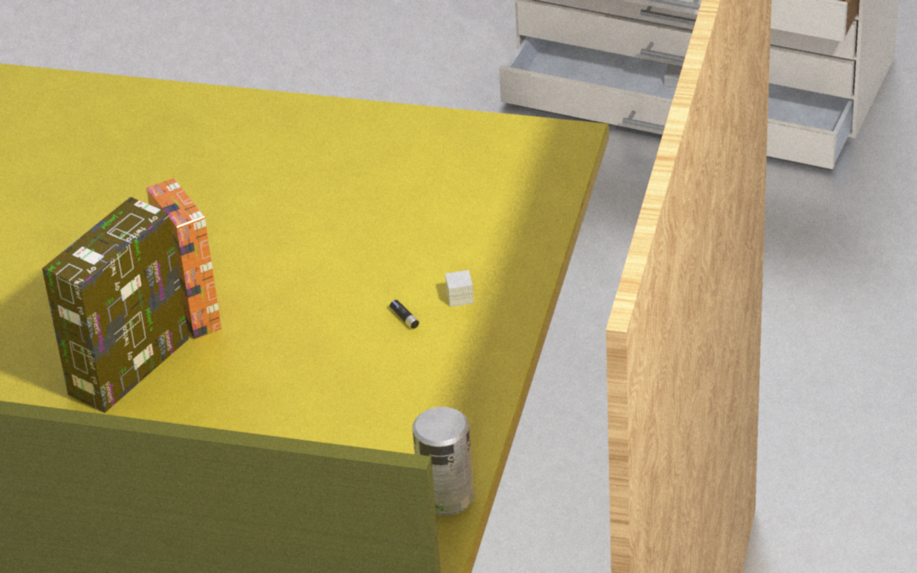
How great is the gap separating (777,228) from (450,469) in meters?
1.72

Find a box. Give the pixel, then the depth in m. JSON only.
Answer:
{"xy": [116, 304], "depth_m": 3.138}

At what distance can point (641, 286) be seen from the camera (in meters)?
2.53

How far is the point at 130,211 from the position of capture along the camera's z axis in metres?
3.17

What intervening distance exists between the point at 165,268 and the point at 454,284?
37.6 cm

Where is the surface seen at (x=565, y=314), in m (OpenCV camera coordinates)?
(0.185, 0.048, 4.424)

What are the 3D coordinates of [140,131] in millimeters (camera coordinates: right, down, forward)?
(-453, -220, 3646)

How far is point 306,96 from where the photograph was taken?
3.69 m

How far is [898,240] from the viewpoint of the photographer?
4.53 meters

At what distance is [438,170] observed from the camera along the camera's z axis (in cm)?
354.1

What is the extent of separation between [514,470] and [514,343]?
0.91 m

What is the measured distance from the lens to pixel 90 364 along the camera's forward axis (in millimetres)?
3152

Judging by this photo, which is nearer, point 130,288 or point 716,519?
point 130,288

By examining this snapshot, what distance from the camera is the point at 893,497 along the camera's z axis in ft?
13.28

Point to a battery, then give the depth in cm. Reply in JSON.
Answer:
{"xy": [404, 314], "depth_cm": 329.2}

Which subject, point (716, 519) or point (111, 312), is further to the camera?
point (716, 519)

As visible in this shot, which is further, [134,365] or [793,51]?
[793,51]

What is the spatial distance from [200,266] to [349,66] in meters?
1.84

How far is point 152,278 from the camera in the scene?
10.440ft
